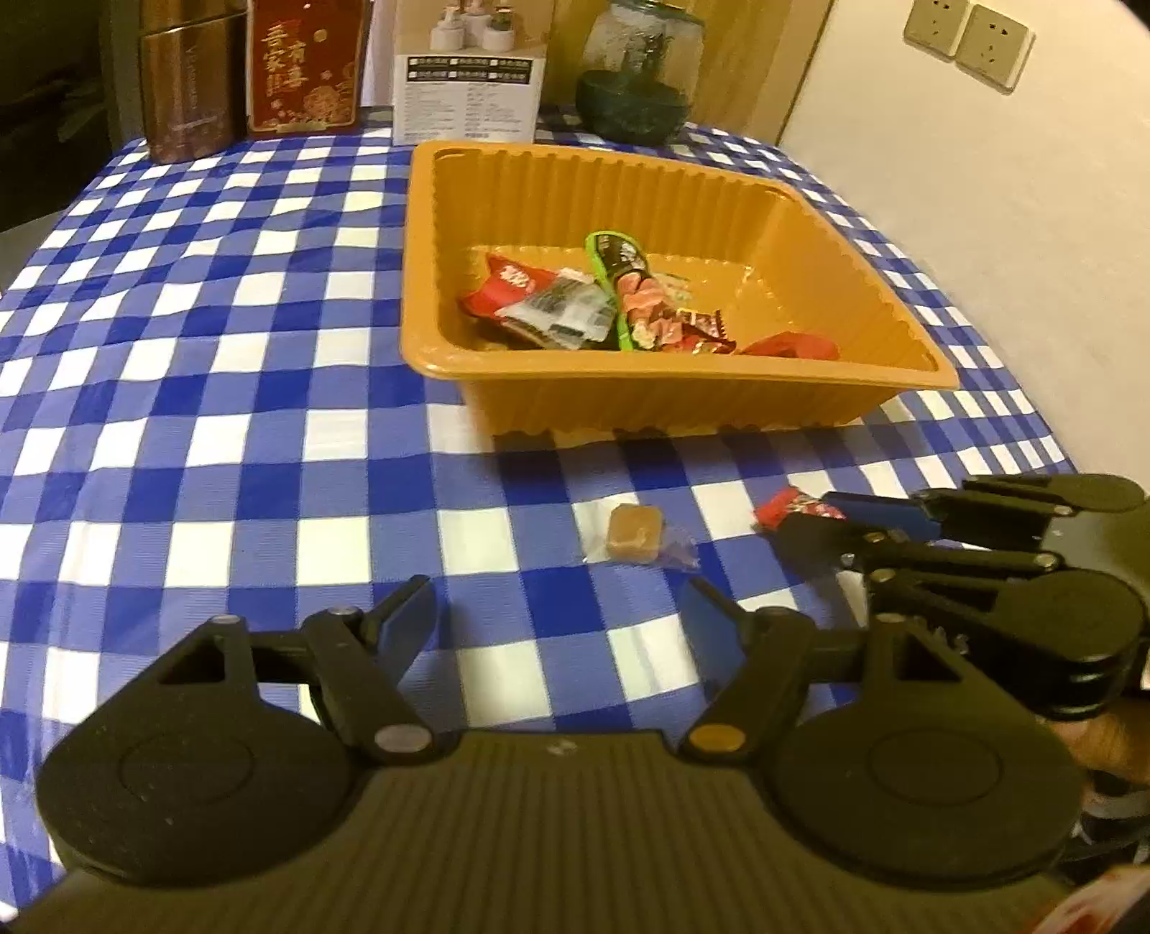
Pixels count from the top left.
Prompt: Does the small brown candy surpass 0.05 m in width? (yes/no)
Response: No

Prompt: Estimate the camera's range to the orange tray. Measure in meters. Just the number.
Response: 0.359

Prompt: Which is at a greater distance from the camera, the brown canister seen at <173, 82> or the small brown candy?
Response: brown canister

